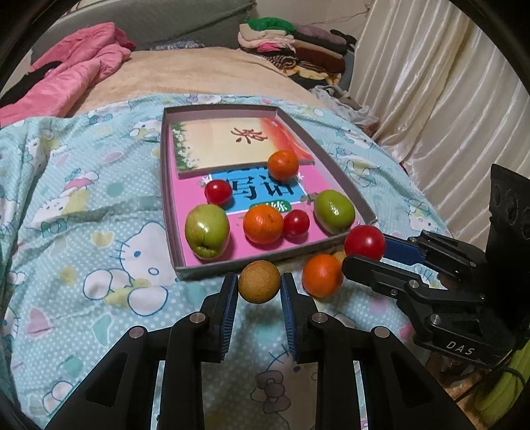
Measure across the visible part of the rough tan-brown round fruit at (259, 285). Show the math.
True size ≈ 2.5 cm
Opposite edges: (259, 260), (259, 304)
Size in the image = 304 - 260 = 44 px
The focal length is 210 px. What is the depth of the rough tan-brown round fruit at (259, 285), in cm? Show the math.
Distance from the camera = focal length × true size / size in the image = 210 × 2.5 / 44 = 11.9 cm
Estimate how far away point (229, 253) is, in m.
0.185
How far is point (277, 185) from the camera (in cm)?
25.8
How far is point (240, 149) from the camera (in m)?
0.274
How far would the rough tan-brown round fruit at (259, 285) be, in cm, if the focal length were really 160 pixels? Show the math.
Distance from the camera = focal length × true size / size in the image = 160 × 2.5 / 44 = 9.1 cm
